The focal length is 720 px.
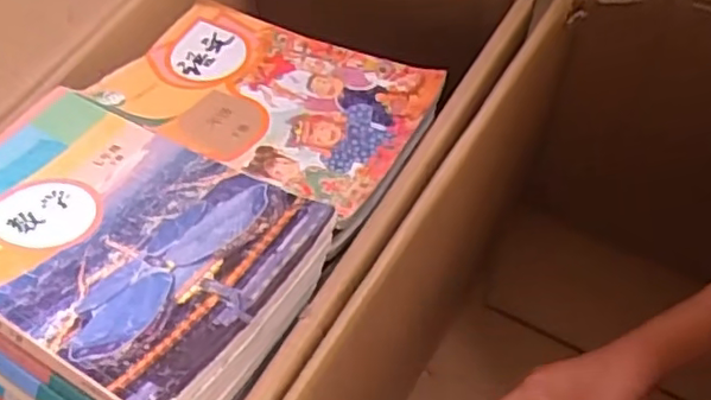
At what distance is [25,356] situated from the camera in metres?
0.388

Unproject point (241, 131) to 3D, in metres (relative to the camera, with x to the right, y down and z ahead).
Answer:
(-0.093, -0.056, 0.584)

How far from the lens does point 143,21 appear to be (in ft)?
2.170

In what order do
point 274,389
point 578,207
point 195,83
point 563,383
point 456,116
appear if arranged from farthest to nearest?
point 578,207
point 195,83
point 456,116
point 563,383
point 274,389

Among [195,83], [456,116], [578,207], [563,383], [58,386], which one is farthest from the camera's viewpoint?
[578,207]

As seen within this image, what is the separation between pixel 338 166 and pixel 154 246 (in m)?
0.162

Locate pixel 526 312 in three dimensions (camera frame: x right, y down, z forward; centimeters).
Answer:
(18.3, 12.1, 77.5)

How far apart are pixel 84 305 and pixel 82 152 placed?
150 millimetres

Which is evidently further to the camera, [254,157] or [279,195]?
[254,157]

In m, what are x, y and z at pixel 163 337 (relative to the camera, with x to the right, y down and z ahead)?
(-0.110, 0.079, 0.403)

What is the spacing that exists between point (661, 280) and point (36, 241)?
0.611 meters

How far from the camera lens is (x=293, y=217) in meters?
0.476

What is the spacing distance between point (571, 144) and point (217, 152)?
0.352m

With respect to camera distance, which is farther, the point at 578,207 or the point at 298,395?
the point at 578,207

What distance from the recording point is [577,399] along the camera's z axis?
1.566ft

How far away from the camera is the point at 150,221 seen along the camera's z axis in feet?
1.562

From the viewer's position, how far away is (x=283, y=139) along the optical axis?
579mm

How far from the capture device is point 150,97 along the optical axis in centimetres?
61.1

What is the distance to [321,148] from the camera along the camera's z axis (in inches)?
22.47

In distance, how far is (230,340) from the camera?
0.407 meters

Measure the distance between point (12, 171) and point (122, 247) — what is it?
0.390ft

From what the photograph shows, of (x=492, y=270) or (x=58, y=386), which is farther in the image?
(x=492, y=270)

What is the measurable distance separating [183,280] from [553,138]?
1.373 ft
